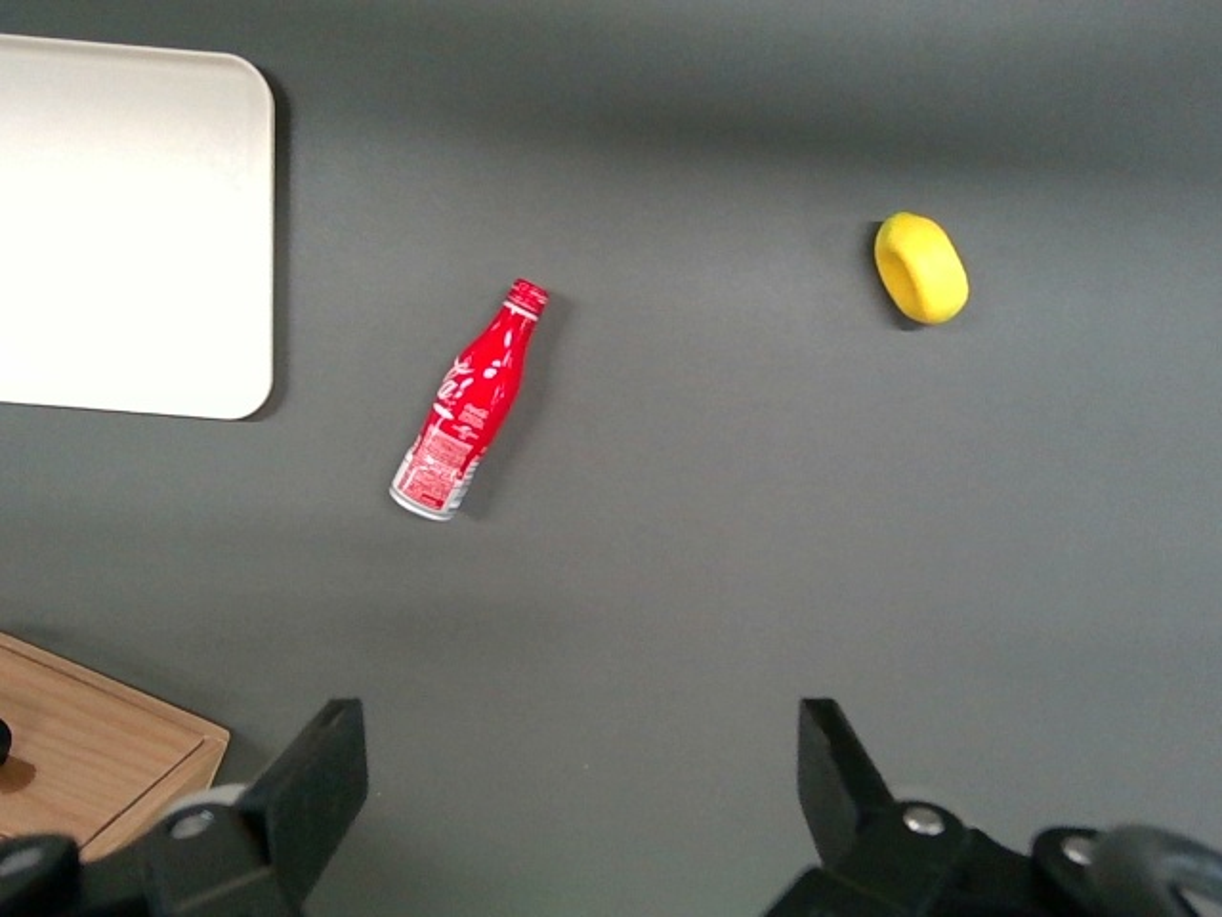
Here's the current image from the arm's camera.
Which thirds line would the wooden two-drawer box at 77,747 have to cross the centre of the frame to reach: left or right?
Answer: Right.
Does the cream-beige tray at 136,230 come after or before the image centre in a left-to-right scan?
Answer: Before.
